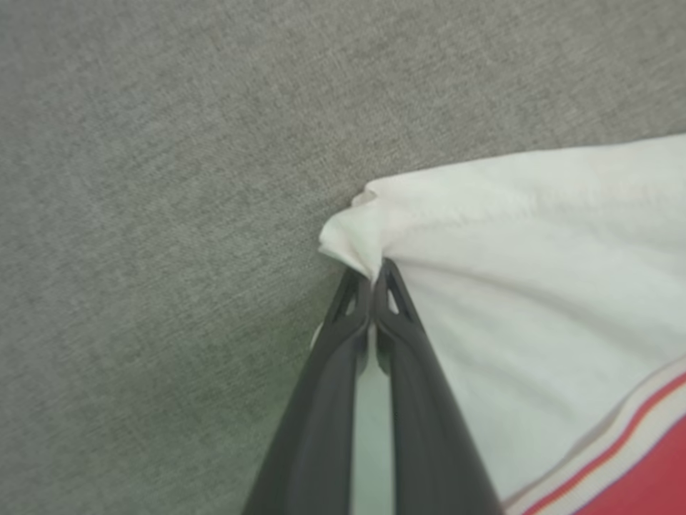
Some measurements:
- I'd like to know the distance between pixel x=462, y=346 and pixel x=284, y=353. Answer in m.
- about 0.051 meters
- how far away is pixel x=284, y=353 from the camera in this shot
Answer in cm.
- about 9.9 centimeters
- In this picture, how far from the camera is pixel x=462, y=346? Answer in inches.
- about 3.9 inches
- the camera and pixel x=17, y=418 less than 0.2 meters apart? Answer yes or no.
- yes
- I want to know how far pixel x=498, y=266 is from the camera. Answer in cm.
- about 9.6 centimeters
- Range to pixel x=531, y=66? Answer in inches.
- about 3.6 inches
